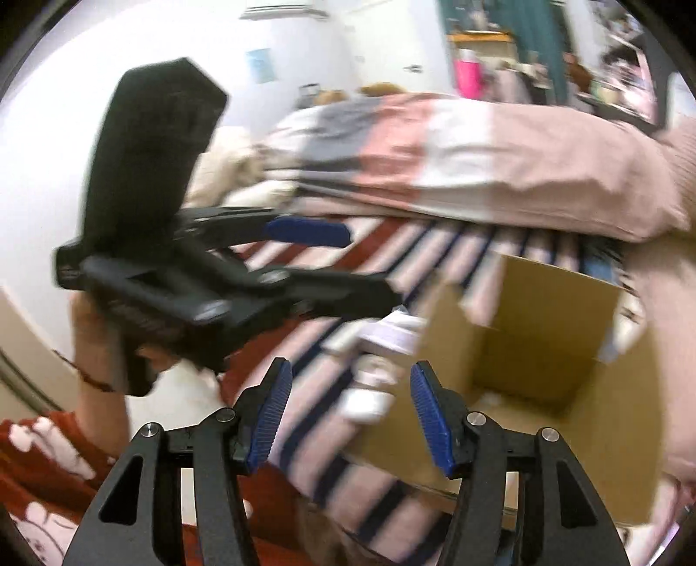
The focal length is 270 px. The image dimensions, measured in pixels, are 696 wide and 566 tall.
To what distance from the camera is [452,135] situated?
0.48 metres

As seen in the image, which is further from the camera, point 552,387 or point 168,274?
point 552,387

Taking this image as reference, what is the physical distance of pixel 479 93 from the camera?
5.561ft

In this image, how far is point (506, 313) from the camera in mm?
204

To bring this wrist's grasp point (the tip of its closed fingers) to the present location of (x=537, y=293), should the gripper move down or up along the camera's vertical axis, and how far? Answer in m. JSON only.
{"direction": "up", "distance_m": 0.039}

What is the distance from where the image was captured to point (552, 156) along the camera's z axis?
1.120 feet

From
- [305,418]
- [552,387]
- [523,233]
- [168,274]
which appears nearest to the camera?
[168,274]

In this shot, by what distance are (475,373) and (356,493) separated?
0.603 ft

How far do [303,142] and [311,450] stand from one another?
0.75m

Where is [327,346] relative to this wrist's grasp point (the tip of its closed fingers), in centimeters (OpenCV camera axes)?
(-2.9, 3.6, 25.8)

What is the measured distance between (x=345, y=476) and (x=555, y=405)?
25.4 centimetres

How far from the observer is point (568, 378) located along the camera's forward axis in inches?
7.49

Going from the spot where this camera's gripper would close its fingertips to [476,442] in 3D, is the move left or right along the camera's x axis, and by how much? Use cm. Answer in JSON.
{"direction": "right", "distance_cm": 3.7}

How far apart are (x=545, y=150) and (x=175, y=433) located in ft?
2.03

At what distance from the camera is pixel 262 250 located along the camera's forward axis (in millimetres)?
642

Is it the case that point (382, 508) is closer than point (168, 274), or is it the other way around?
point (168, 274)

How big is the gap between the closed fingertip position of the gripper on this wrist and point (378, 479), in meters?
0.20

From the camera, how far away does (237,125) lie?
192.3cm

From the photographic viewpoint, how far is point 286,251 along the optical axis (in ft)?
1.99

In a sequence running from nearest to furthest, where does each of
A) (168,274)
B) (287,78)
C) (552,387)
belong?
(168,274) → (552,387) → (287,78)

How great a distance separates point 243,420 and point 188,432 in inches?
0.80

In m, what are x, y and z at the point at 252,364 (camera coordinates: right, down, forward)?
(-0.147, 0.105, 0.393)

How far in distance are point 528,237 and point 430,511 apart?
0.51m

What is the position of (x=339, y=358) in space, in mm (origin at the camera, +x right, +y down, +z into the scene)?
(-10, 87, 369)

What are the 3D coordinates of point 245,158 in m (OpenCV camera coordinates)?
(-0.307, -0.422, 0.699)

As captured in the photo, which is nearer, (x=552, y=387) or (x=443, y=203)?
(x=552, y=387)

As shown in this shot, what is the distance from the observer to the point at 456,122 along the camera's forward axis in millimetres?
487
